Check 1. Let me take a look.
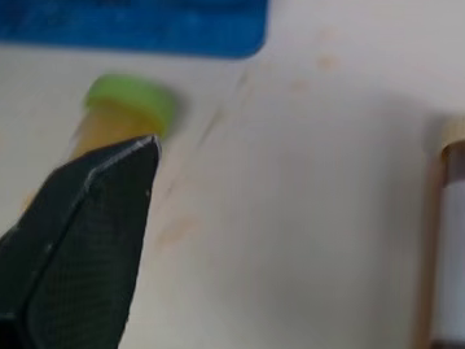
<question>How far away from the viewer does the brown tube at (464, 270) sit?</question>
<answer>About 170 millimetres.</answer>
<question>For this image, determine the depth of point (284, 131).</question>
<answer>About 229 millimetres.</answer>
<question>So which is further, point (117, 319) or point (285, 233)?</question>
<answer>Point (285, 233).</answer>
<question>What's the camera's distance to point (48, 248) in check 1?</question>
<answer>About 64 millimetres.</answer>
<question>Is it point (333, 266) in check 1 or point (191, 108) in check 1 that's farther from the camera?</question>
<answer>Point (191, 108) in check 1.</answer>
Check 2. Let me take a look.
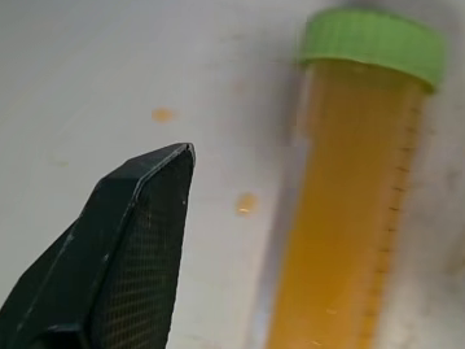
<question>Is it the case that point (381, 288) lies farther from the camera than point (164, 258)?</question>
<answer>Yes.</answer>
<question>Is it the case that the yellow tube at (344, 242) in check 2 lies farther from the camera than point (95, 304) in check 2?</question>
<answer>Yes.</answer>
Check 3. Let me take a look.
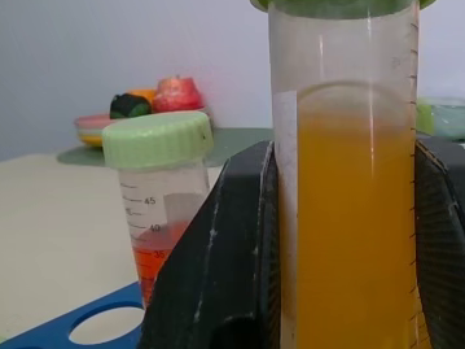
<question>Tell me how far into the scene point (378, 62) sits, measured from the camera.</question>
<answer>About 76 millimetres.</answer>
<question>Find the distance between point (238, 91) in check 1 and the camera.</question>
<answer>About 240 millimetres.</answer>
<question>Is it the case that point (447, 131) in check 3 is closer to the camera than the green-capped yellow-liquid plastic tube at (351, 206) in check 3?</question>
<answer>No.</answer>
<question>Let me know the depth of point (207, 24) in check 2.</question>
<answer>About 162 millimetres.</answer>
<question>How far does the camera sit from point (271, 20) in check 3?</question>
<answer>About 83 millimetres.</answer>
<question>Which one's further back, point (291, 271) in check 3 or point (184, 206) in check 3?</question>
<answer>Point (184, 206) in check 3.</answer>
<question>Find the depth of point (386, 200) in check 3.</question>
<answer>About 80 millimetres.</answer>
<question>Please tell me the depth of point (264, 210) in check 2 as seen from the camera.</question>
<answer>About 148 millimetres.</answer>
